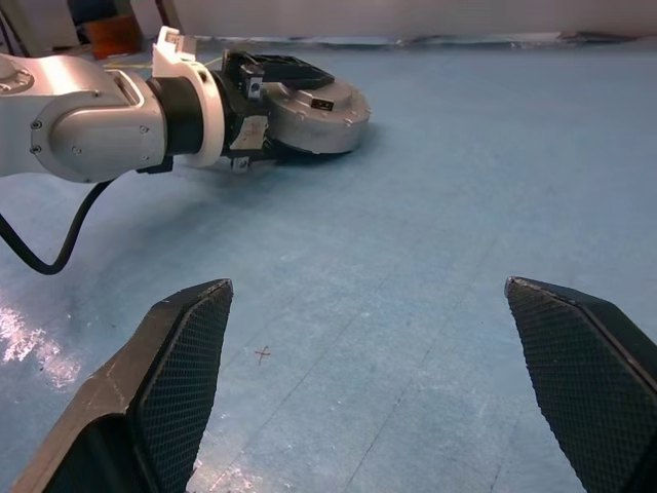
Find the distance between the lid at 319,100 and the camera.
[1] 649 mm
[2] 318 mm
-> 2
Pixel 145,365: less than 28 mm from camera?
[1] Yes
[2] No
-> 2
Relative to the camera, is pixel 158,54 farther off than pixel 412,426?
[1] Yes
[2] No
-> 1
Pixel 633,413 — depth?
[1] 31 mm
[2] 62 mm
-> 2
